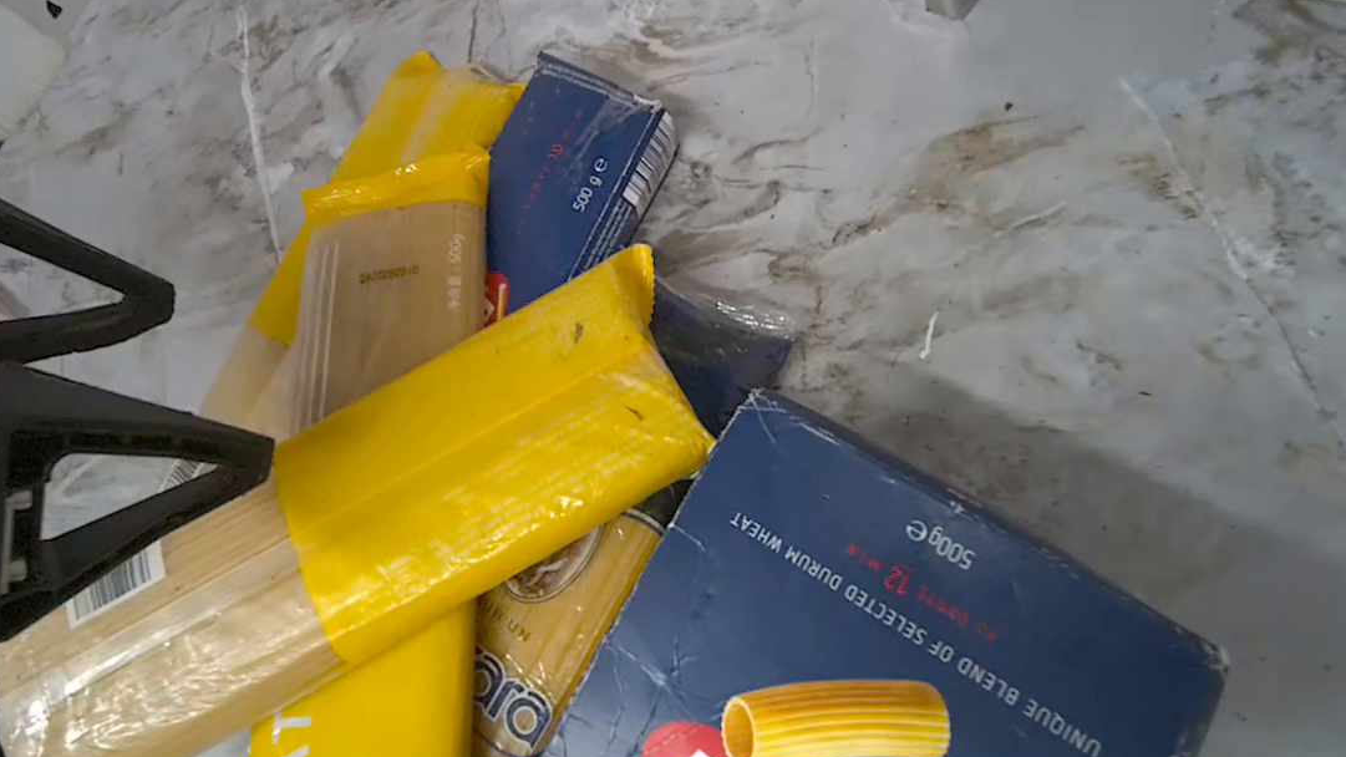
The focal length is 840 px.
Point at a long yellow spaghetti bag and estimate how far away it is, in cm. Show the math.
Pixel: (478, 462)
Endpoints: (2, 741), (658, 357)
Apparent span = sqrt((658 - 2)^2 + (741 - 357)^2) = 760 px
True span ≈ 25.8 cm
Distance = focal length * true span / apparent span = 840 * 25.8 / 760 = 28.5 cm
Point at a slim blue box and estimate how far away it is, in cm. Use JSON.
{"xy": [585, 140], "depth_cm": 35.7}
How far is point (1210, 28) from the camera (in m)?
0.313
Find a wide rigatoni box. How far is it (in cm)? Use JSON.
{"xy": [877, 706], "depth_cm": 22.2}
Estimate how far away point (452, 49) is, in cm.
44.8
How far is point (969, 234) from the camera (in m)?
0.322
